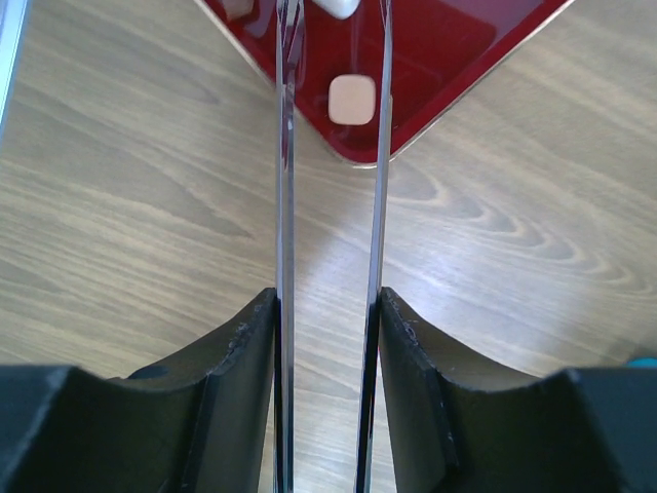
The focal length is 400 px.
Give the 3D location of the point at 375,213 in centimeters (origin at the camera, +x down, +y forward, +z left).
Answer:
(-2.5, 27.3, -2.9)

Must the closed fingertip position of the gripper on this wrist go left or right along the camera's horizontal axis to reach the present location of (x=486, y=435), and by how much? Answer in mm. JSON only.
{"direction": "right", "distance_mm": 22}

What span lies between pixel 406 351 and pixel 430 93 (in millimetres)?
200

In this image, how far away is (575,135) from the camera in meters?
0.265

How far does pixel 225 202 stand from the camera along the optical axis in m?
0.270

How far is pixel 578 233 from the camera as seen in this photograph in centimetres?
28.6

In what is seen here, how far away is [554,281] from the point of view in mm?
296

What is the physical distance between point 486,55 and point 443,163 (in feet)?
0.224

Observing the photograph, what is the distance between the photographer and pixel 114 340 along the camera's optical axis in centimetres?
29.8

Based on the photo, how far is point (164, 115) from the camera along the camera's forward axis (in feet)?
0.827

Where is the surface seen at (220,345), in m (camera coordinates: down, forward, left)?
(0.022, 0.092, 0.026)

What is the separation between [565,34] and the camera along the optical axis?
24.7cm

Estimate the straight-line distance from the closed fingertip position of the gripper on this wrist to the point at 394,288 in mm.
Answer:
152

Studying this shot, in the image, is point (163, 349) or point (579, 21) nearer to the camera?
point (579, 21)

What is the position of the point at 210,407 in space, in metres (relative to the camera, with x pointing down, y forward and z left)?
(0.027, 0.067, 0.020)

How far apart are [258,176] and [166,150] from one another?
2.38 inches

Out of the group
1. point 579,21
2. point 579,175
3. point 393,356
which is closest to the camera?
point 393,356

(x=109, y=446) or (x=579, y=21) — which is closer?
(x=109, y=446)

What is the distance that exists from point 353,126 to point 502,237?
13.2cm

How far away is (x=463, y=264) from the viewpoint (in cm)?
28.9

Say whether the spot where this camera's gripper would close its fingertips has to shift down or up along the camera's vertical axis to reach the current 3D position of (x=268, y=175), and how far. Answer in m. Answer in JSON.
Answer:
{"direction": "up", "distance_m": 0.067}

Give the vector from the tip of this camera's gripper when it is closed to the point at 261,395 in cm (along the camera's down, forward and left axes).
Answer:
(2.3, -3.9, 1.8)

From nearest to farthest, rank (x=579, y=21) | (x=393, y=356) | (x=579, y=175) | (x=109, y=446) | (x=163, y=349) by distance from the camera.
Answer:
(x=109, y=446) < (x=393, y=356) < (x=579, y=21) < (x=579, y=175) < (x=163, y=349)

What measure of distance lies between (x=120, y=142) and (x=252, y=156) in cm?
8.4

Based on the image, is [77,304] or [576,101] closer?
[576,101]

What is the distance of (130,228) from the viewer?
27.3 cm

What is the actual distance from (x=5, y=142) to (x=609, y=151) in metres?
0.396
